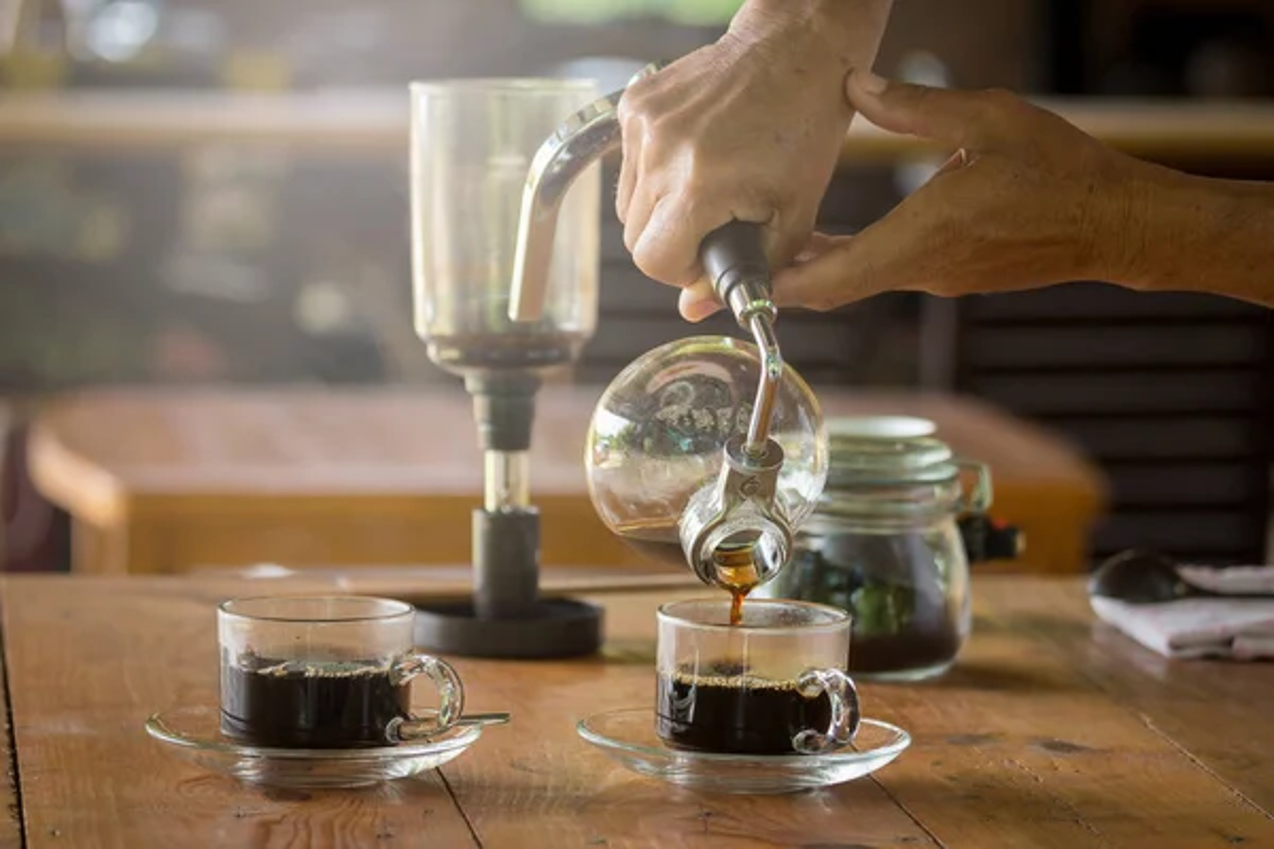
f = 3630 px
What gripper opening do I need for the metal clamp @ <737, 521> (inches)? roughly 1.7 in
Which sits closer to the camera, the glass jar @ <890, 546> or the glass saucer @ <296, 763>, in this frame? the glass saucer
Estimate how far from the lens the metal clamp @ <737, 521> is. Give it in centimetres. roughly 147.3 cm
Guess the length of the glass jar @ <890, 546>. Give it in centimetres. roughly 12.4 cm
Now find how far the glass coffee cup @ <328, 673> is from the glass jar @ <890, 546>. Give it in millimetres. roughly 348 mm
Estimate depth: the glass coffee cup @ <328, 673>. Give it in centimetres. roughly 147.2 cm
